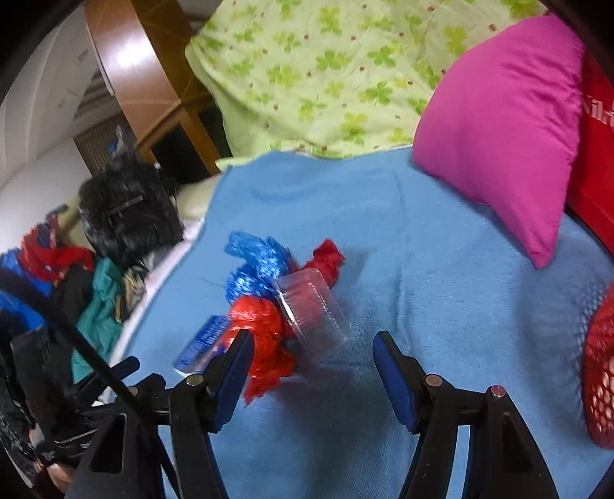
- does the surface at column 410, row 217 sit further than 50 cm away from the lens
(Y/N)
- N
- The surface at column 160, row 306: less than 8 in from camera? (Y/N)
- N
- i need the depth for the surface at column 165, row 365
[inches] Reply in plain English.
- In this image, the depth of the surface at column 165, row 365 is roughly 11.7 in.
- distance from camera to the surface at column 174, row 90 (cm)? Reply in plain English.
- The distance from the camera to the surface at column 174, row 90 is 64.3 cm.
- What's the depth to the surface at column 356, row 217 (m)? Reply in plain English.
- The distance between the lens and the surface at column 356, row 217 is 0.366 m.
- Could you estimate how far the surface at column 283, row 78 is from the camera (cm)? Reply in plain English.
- From the lens, the surface at column 283, row 78 is about 69.1 cm away.
